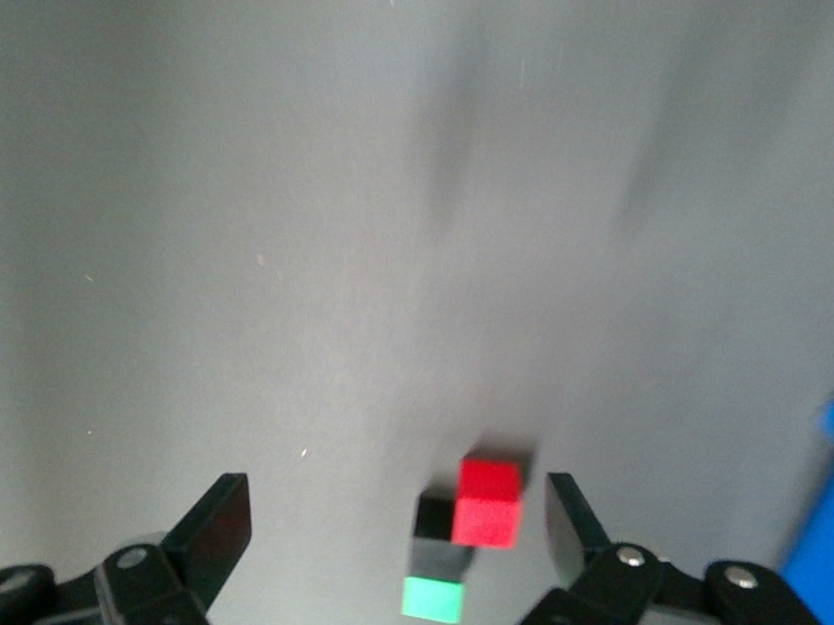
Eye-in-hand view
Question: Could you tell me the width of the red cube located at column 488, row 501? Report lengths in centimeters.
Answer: Approx. 3.8 cm

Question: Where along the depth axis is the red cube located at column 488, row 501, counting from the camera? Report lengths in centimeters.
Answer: Approx. 29.3 cm

